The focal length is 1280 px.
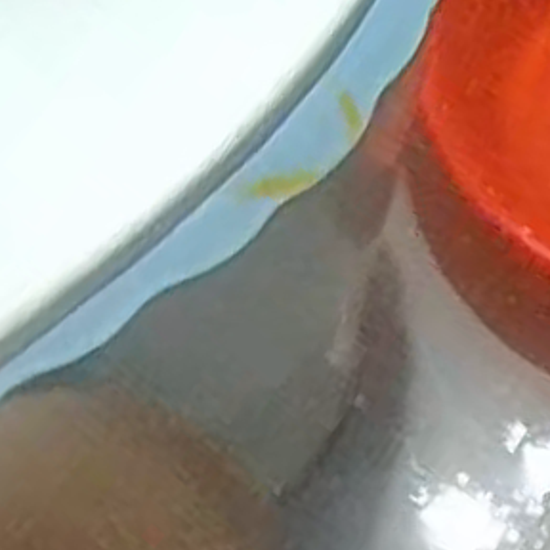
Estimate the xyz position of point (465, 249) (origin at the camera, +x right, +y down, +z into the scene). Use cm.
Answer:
(12.1, -1.7, 82.2)

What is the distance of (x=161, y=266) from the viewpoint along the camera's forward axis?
16.22 inches

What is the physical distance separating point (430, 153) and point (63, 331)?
43.2cm

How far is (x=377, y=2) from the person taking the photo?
17.44 inches

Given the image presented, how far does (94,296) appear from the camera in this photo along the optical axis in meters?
0.41

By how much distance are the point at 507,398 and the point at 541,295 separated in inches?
2.79

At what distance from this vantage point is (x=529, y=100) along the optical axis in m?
0.84

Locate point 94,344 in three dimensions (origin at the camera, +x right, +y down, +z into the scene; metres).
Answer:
(-0.057, 0.022, 0.410)

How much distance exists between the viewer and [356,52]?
43.6cm

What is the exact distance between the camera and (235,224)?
0.42m

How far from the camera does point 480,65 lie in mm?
835

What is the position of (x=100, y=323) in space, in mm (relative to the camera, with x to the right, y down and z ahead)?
(-55, 15, 408)

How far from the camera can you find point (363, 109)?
438mm

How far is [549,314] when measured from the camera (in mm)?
853

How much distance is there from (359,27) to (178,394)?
0.26 m

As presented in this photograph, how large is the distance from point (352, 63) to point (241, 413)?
0.29 meters
